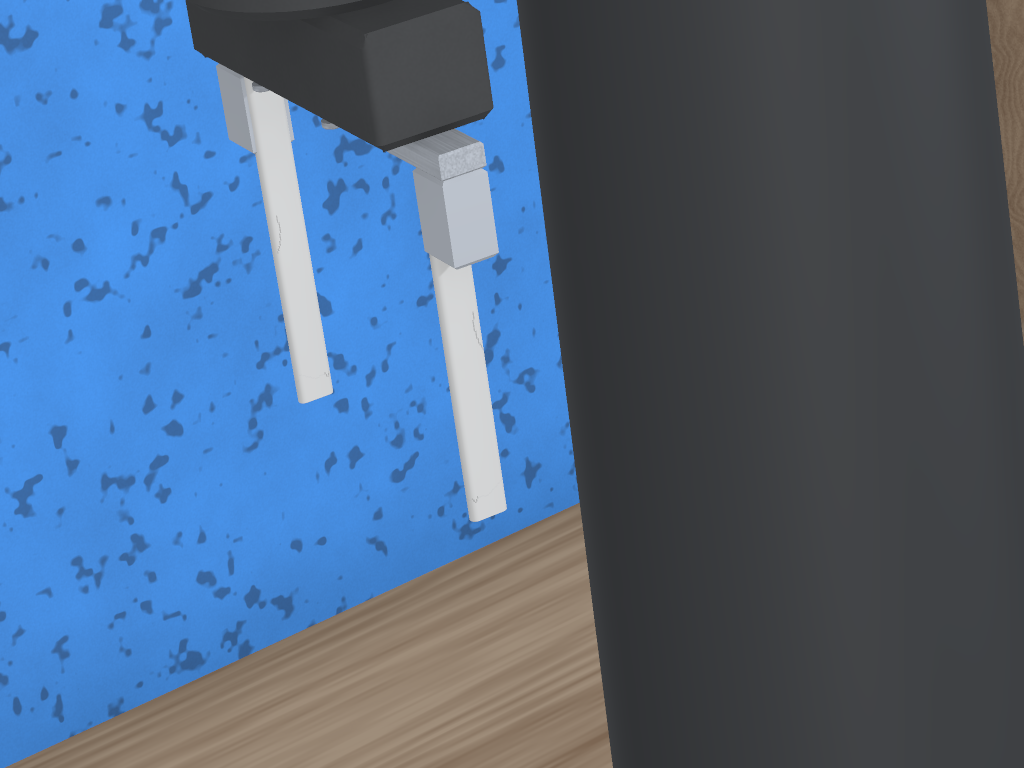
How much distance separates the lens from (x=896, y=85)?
1.078 feet

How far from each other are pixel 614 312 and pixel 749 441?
2.0 cm

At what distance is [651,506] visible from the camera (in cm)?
33.8

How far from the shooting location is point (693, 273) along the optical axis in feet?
1.083

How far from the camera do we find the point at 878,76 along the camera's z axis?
0.327 m

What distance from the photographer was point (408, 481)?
3.521ft

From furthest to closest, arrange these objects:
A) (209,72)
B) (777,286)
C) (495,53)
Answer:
(495,53) → (209,72) → (777,286)

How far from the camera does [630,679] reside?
0.345 meters

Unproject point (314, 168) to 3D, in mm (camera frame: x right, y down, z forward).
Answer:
(-61, -66, 1014)

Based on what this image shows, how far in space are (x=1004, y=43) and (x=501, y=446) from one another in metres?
0.262

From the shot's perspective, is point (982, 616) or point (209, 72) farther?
point (209, 72)

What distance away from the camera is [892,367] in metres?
0.329

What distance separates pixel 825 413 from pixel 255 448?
0.705 metres

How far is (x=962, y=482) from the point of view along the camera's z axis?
33.4 cm

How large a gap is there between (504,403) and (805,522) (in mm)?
765

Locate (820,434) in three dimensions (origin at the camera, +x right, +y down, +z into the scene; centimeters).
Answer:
(3.1, 0.5, 32.9)

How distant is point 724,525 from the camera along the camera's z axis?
333 mm

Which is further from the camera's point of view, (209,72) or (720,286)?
(209,72)

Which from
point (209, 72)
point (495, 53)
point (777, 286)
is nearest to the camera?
point (777, 286)

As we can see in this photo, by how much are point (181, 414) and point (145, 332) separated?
0.102 ft

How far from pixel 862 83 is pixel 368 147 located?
707mm

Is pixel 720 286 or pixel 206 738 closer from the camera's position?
pixel 720 286

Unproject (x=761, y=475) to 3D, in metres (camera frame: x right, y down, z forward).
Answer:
(0.025, 0.009, 0.331)
